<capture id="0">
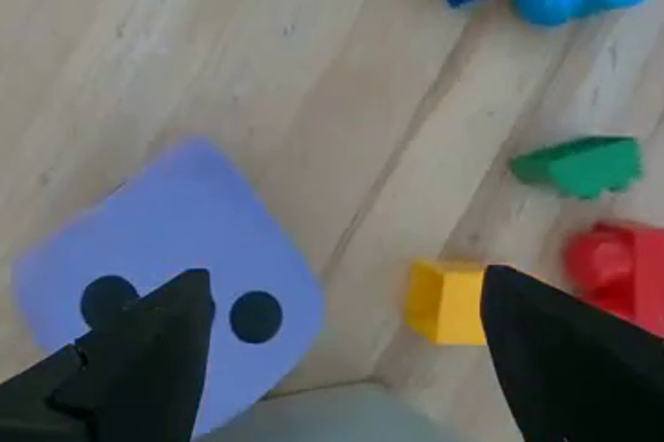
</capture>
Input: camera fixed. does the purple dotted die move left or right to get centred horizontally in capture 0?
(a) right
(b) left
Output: a
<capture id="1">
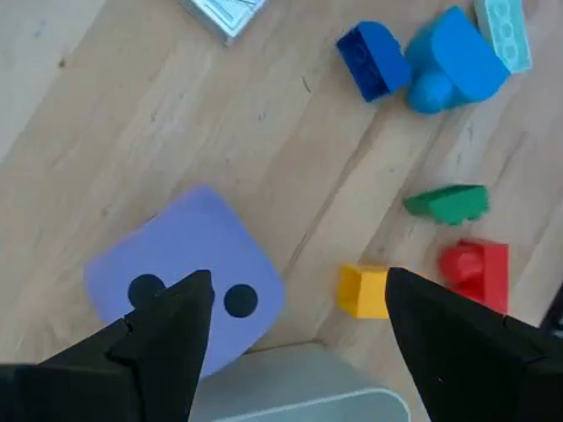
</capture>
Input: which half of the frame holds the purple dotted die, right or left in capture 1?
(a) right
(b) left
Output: b
